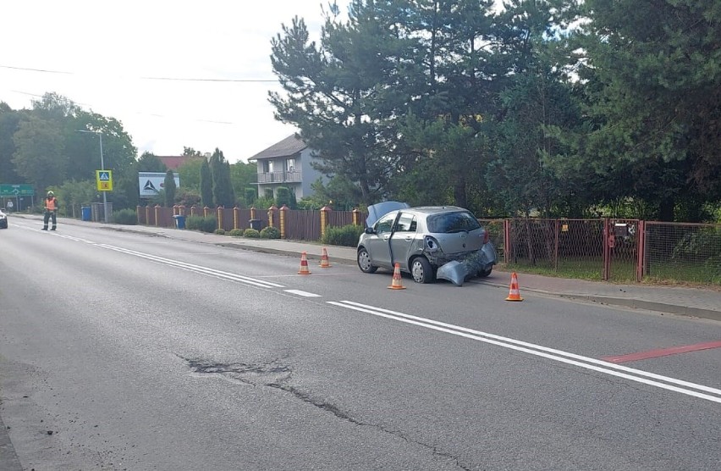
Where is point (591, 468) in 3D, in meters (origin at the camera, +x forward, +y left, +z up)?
(4.45, -1.50, -1.50)

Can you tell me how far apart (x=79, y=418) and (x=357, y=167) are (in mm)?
19822

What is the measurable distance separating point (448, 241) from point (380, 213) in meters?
6.29

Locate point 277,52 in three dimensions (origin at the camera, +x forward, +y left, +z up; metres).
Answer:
(26.97, 3.23, 7.18)

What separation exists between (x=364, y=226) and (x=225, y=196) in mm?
24230

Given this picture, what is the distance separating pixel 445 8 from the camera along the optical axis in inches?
842

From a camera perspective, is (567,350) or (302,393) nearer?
(302,393)

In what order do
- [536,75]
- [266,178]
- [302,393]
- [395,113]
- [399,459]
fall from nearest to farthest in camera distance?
1. [399,459]
2. [302,393]
3. [536,75]
4. [395,113]
5. [266,178]

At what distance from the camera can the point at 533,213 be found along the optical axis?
2033 centimetres

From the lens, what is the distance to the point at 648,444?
4.84 m

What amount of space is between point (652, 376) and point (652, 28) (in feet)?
29.8

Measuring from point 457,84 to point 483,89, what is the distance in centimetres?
85

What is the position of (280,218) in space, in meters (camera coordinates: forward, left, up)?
(30.72, 3.57, 0.77)

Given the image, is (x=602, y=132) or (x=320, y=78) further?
(x=320, y=78)

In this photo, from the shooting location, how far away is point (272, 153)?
230 ft

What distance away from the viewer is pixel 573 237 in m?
15.4

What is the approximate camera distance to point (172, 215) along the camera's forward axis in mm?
45250

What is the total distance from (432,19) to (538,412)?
18.0 meters

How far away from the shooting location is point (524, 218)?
1670 cm

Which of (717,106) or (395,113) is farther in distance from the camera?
(395,113)

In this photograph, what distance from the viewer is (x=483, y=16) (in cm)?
2120

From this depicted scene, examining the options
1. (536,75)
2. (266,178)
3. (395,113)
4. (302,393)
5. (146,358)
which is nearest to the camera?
(302,393)

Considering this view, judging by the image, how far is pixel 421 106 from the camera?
22047 mm
